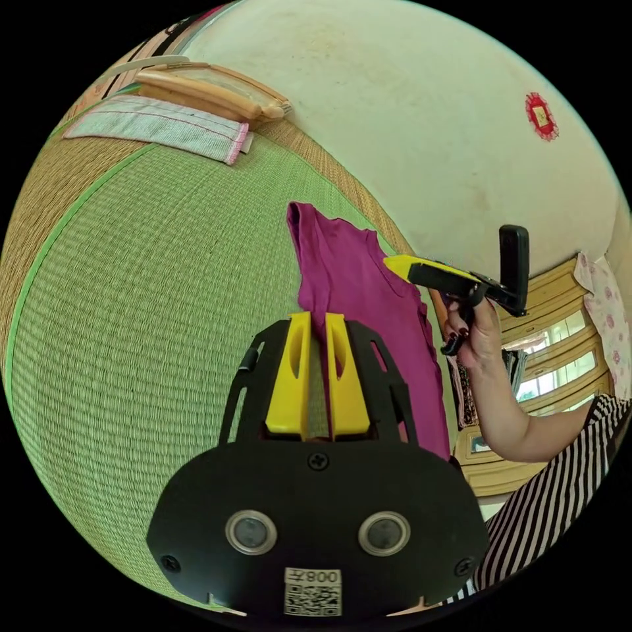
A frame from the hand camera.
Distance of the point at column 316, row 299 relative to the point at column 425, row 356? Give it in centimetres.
47.7 centimeters.
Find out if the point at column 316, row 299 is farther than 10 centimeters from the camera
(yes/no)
Yes.
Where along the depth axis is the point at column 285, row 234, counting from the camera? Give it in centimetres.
24.7 centimeters.
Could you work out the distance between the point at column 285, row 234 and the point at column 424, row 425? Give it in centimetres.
54.0 centimeters.
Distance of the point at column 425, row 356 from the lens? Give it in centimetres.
53.6 centimeters.
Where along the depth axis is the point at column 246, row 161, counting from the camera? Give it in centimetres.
23.5 centimeters.
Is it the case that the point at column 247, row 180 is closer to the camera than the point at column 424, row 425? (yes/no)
Yes.
